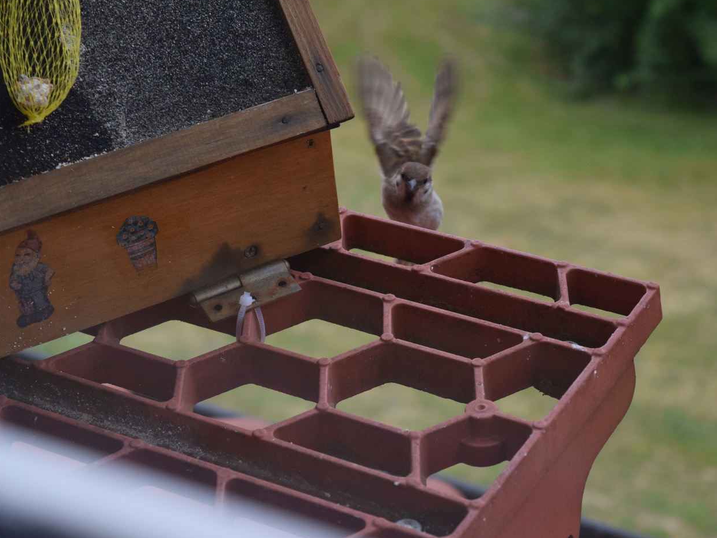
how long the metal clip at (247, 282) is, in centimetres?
About 5.2 centimetres, I think.

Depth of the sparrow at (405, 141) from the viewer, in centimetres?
99.3 centimetres or so.

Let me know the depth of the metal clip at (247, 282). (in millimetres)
Somewhere near 657 millimetres.

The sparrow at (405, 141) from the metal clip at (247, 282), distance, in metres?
0.372 metres

